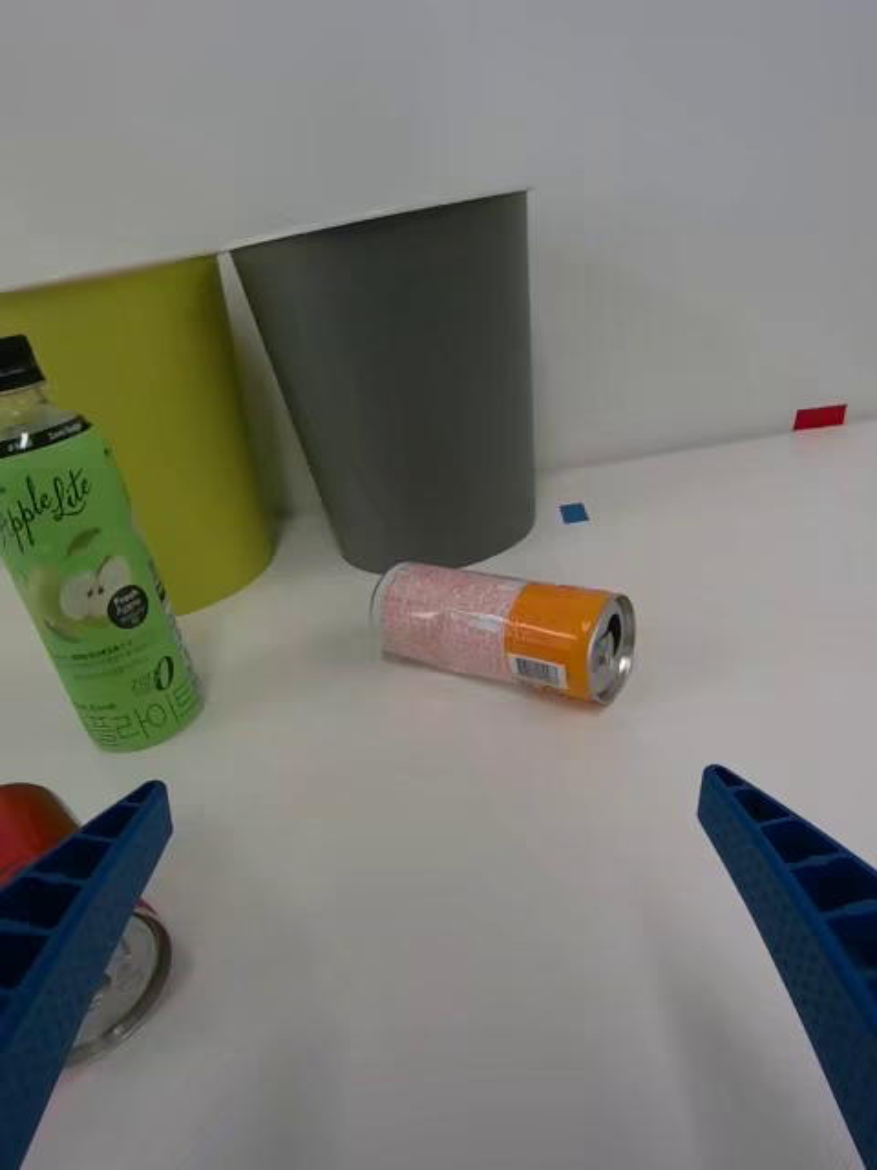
nearer to lens (the pink can at (503, 631) / the red can at (30, 827)):
the red can
lens-to-green bottle at (94, 576) distance:
335 mm
the pink can at (503, 631) breadth:
52 mm
the pink can at (503, 631) tip-to-tip length:
140 mm
